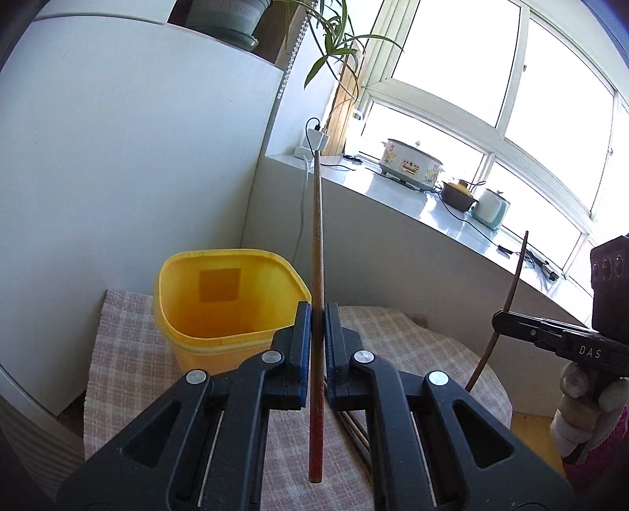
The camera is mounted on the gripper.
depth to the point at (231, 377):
7.2 centimeters
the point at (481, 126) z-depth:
86.7 centimeters
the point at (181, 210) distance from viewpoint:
36.1 centimeters
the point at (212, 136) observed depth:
34.6 centimeters
